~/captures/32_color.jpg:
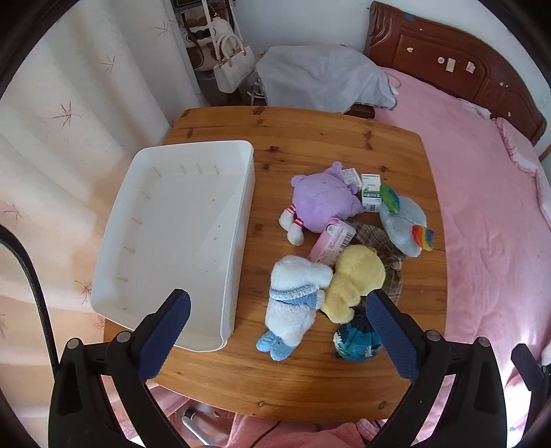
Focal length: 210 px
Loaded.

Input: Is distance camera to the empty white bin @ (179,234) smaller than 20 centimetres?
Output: No.
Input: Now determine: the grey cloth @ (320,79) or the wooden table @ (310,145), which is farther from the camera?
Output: The grey cloth.
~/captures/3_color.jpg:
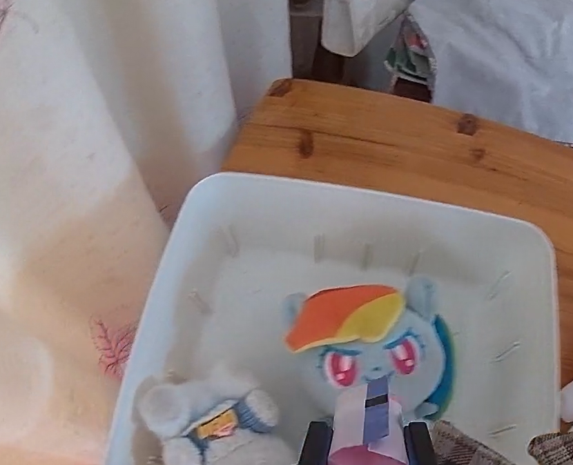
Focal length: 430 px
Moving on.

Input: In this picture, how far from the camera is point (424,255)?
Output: 29.1 centimetres.
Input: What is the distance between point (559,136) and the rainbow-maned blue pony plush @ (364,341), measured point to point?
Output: 61.0 centimetres.
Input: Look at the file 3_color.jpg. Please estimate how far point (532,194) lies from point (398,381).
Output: 26.6 centimetres.
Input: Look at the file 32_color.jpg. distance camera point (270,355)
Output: 27.6 centimetres.
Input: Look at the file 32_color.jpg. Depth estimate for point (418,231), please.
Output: 24.4 centimetres.
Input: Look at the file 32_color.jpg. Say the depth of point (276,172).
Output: 39.0 centimetres.
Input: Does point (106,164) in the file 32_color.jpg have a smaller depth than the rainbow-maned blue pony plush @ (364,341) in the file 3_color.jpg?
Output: No.
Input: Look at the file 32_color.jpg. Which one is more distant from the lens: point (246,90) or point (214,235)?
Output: Point (246,90).
